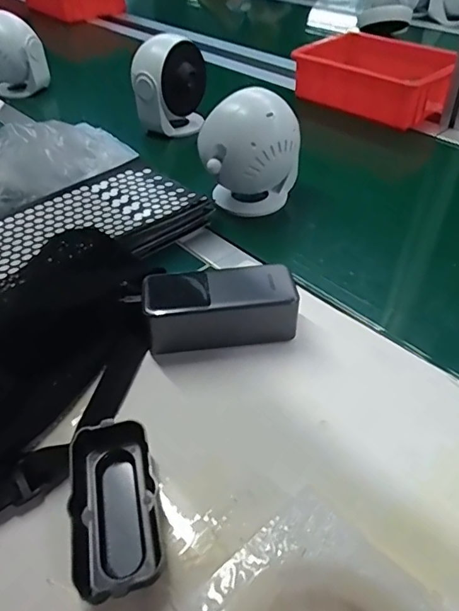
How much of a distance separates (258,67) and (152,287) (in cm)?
85.3

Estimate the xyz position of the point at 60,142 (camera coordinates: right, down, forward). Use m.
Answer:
(-0.204, -0.198, 0.590)

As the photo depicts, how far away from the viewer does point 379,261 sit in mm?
952

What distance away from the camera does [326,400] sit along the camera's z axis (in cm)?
38.7

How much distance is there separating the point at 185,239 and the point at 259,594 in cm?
37.6

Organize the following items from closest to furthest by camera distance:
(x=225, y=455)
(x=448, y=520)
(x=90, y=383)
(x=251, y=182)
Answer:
1. (x=448, y=520)
2. (x=225, y=455)
3. (x=90, y=383)
4. (x=251, y=182)

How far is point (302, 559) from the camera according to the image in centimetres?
26.3

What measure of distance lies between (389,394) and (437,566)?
0.423 ft

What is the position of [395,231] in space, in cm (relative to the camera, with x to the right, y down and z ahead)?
(31.0, -13.9, 91.1)

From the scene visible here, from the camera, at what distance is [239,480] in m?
0.34

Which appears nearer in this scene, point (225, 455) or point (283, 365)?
point (225, 455)

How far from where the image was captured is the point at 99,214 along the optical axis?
1.741ft

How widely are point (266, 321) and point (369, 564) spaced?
202 mm

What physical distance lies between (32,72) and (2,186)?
442 mm

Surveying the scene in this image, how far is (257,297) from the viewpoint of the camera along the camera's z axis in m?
0.40

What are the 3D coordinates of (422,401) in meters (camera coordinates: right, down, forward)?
(0.151, 0.075, 0.380)

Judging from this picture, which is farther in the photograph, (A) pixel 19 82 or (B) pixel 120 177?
(A) pixel 19 82

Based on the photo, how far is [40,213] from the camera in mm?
525

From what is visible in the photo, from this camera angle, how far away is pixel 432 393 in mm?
384

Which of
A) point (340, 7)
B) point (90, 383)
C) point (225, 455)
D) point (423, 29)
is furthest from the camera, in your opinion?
point (340, 7)

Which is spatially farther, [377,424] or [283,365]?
[283,365]

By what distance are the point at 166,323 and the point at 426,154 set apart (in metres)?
0.63

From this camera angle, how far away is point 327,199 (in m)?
0.96
